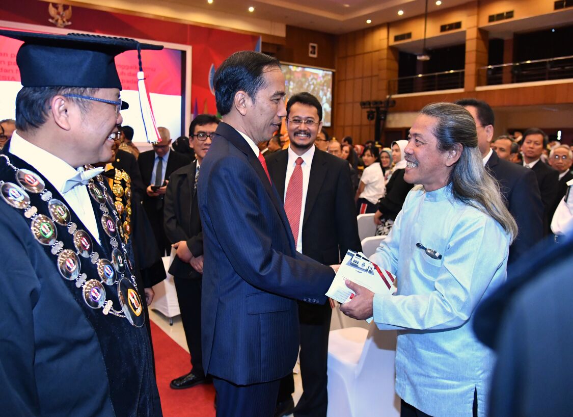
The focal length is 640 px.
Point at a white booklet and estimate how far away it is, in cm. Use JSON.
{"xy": [360, 277], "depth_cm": 206.7}
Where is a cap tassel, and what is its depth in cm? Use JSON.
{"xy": [146, 107], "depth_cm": 190.4}
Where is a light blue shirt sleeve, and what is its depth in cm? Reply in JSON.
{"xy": [442, 276], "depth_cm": 187.8}
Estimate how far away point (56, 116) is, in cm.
154.7
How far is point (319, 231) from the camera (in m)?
2.835
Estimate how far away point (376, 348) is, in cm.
243.3
